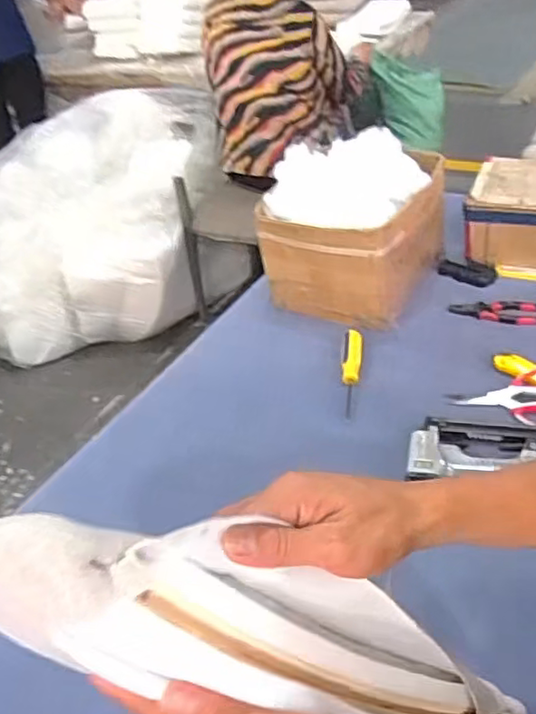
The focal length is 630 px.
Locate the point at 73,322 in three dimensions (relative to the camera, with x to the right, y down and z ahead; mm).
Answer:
(-682, -127, 2403)

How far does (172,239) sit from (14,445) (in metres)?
0.850

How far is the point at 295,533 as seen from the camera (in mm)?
341

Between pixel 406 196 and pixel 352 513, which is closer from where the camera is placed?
pixel 352 513

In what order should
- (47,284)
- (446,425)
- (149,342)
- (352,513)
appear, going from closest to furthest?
(352,513) < (446,425) < (47,284) < (149,342)

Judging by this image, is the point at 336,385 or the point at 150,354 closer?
the point at 336,385

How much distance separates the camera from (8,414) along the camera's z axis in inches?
90.83

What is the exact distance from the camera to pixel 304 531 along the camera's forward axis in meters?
0.341

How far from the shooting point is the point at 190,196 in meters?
2.480

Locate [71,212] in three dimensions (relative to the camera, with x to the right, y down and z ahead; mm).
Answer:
(-619, -472, 2173)

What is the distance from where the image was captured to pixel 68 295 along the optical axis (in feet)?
7.609

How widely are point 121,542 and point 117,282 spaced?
2021 mm

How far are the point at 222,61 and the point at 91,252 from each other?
74.8 centimetres

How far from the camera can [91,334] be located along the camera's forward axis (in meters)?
2.449

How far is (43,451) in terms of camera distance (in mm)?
2141

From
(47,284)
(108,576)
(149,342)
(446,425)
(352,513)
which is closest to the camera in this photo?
(108,576)

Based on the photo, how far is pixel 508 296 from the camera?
108.3cm

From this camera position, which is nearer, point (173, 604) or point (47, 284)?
point (173, 604)

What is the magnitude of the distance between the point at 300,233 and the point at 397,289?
0.610 feet

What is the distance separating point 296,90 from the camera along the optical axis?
2110mm

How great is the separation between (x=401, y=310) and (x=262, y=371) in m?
0.257

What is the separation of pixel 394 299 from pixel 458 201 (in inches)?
22.36

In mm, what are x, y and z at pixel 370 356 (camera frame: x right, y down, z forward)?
(175, -3, 1019)
